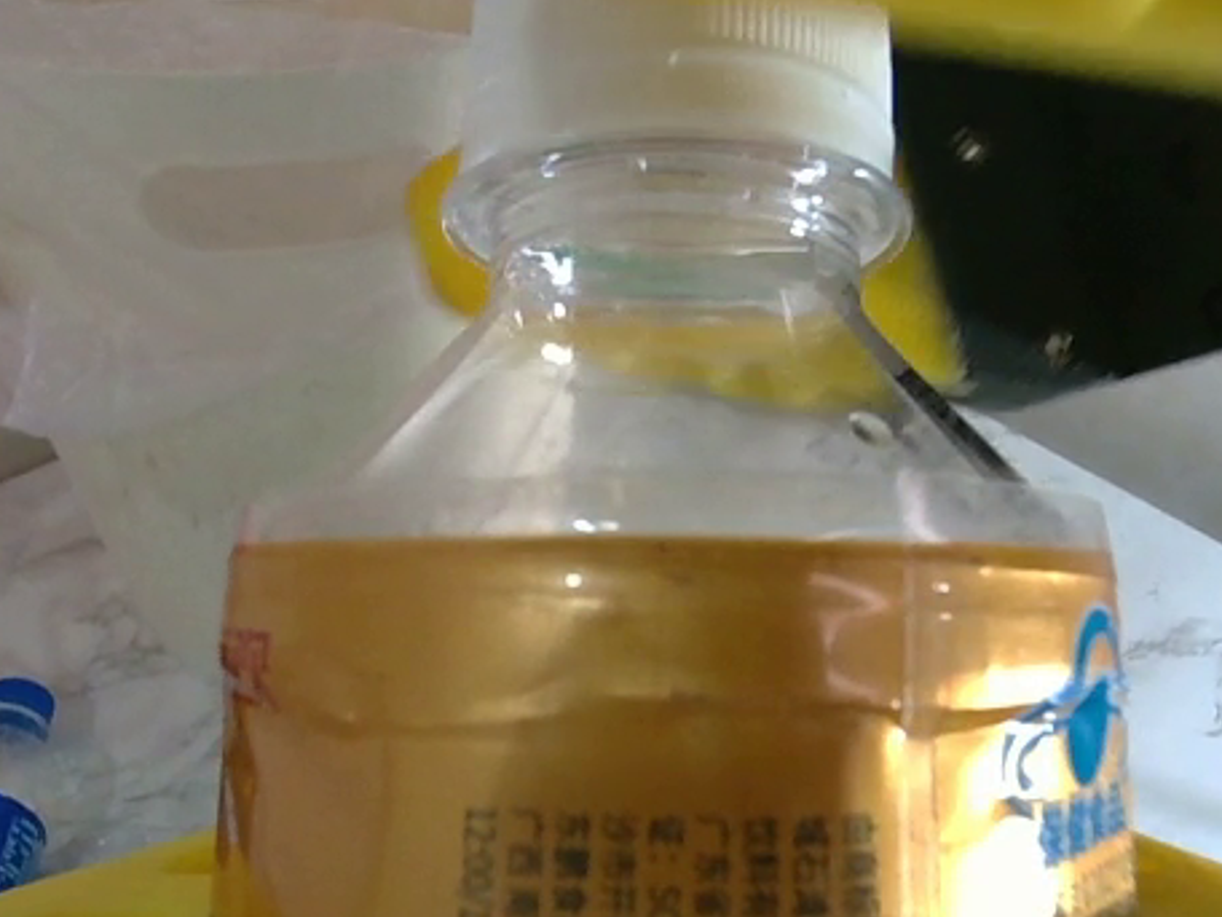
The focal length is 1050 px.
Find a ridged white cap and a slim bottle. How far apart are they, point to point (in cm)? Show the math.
Ridged white cap: at (577, 79), depth ≈ 7.7 cm
Slim bottle: at (679, 781), depth ≈ 5.3 cm
Gap in the image plane ≈ 4.7 cm
Depth gap = 7.7 − 5.3 = 2.4 cm
Total distance = √(gap in the image plane² + depth gap²) = √(4.7² + 2.4²) = 5.3 cm
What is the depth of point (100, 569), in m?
0.551
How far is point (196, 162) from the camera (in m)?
0.295
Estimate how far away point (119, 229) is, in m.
0.305
